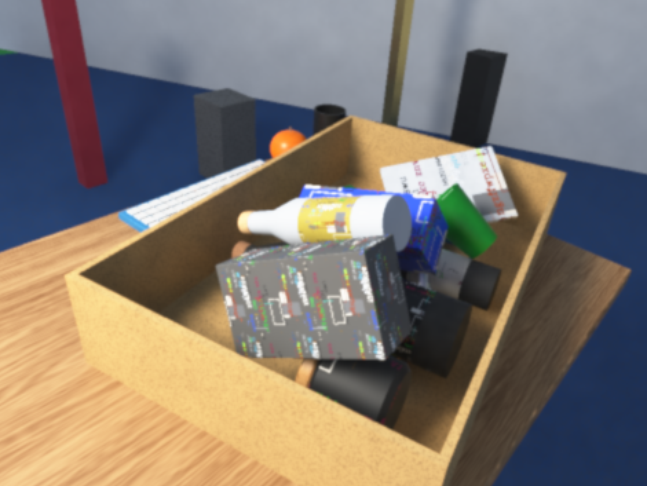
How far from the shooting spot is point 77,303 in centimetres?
54.6

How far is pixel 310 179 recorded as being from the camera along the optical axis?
2.945ft

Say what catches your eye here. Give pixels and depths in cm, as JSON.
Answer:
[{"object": "bottle", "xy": [333, 219], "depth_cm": 55.6}, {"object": "box", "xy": [317, 300], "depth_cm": 45.8}, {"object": "cup", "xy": [465, 222], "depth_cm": 66.6}]

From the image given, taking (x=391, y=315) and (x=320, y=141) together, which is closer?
(x=391, y=315)

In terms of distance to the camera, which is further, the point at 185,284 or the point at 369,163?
the point at 369,163

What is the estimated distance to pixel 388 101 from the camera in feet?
7.996

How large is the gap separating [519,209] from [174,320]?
58.6 centimetres

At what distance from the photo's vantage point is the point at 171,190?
8.557 ft

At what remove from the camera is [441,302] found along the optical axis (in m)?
0.571

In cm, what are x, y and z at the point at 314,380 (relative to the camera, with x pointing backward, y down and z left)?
(-50.0, 13.0, 0.8)

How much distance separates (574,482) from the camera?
1.392 m

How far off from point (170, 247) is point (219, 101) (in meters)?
1.982

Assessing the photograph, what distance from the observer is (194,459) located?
0.507 metres

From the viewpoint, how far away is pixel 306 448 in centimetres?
45.4

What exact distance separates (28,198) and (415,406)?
242.5cm

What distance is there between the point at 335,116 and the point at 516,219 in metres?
0.405

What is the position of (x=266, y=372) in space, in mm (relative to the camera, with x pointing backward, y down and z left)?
(-440, 107, 47)
